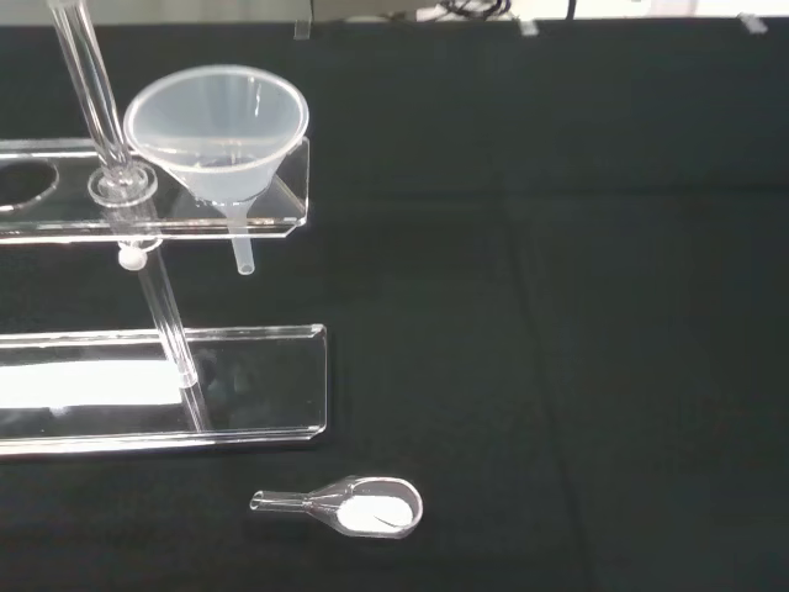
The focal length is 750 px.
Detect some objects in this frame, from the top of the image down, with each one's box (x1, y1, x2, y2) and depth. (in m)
1. clear glass tube: [48, 0, 210, 430]; 0.396 m
2. clear acrylic rack: [0, 0, 328, 455]; 0.536 m
3. translucent plastic funnel: [125, 65, 308, 275]; 0.403 m
4. clear glass scoop: [250, 476, 423, 539]; 0.469 m

